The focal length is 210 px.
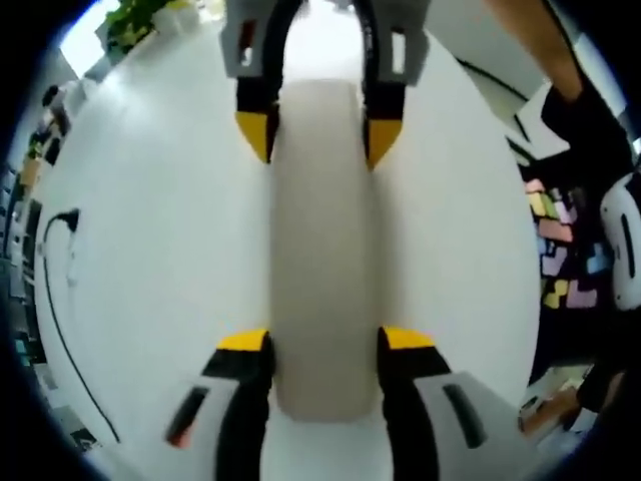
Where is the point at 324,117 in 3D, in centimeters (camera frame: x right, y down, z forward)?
(-0.2, -7.9, 12.3)

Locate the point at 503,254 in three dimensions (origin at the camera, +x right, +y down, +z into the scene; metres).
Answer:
(0.155, 0.015, 0.135)

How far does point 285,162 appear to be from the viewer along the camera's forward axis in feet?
0.380

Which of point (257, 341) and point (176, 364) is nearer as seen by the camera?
point (257, 341)

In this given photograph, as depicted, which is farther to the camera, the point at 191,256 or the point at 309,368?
the point at 191,256

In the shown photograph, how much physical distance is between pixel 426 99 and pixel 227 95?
210mm

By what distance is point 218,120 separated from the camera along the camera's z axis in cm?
15.7

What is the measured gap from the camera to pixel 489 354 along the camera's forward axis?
0.380 ft

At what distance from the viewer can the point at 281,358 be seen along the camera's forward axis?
0.091m

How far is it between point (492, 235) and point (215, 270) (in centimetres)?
21.8

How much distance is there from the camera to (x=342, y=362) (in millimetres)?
91

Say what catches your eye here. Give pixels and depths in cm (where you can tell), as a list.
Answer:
- white table (160, 231): 13.3 cm
- black cable (52, 303)

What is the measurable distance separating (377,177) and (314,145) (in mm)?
53

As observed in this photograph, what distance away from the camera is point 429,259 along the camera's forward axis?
0.133 metres

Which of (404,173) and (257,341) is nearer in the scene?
(257,341)

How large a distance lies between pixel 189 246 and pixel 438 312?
185 mm

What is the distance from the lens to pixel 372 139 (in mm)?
113

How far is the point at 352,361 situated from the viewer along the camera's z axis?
0.298 ft
